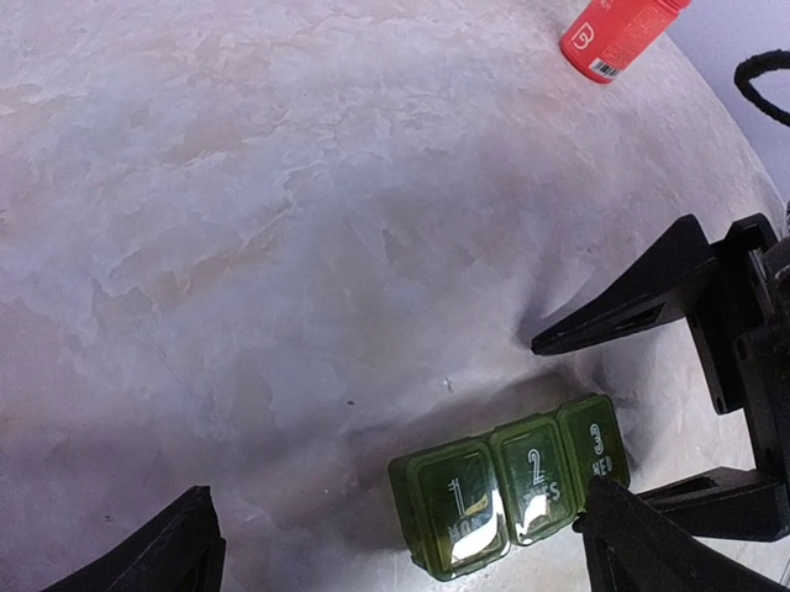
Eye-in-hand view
Should the jaws be shifted right to match up with the red bottle at [612, 31]?
(A) Yes (B) No
A

Quick one: in the hand's frame, is the red bottle at [612, 31] up or down from the tool line, and how far?
(A) 14.7 centimetres up (B) 14.7 centimetres down
A

How far ahead of the fingertips is the red bottle at [612, 31], measured along the gripper's pointing direction?
(A) 8.2 centimetres (B) 13.7 centimetres (C) 22.9 centimetres
C

